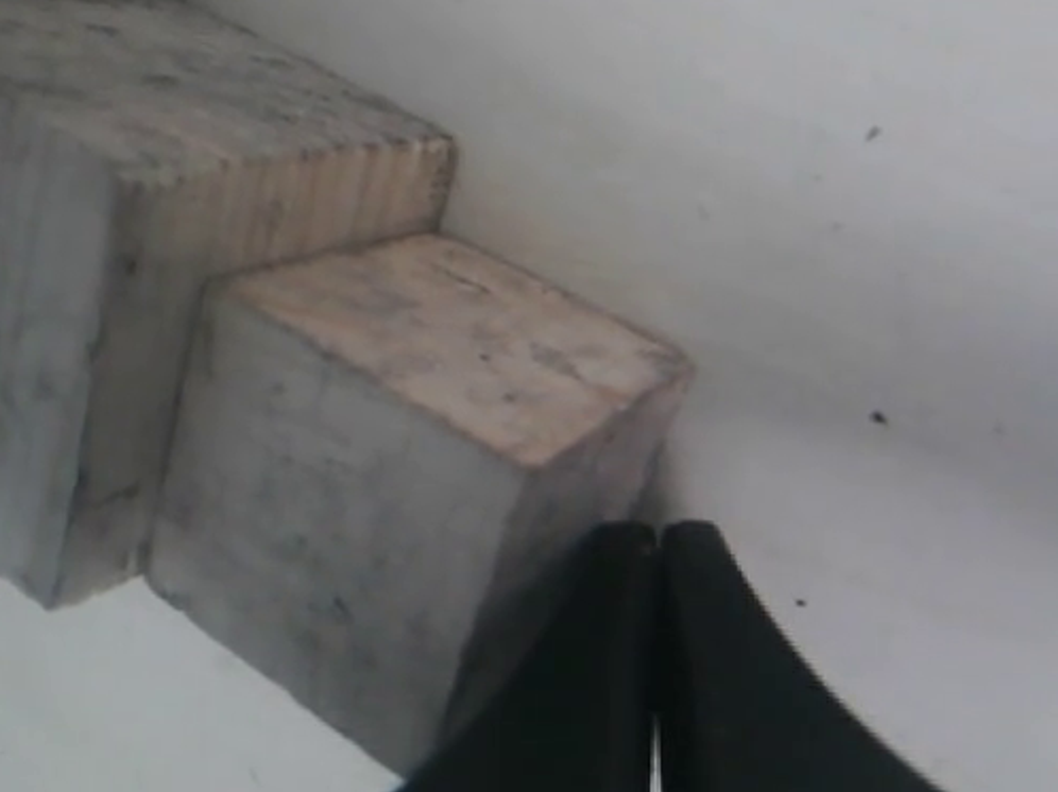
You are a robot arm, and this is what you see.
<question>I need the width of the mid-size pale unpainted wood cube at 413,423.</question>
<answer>Just about 4.3 cm.</answer>
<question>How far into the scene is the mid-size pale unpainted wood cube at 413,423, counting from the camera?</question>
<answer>Close to 9.6 cm.</answer>
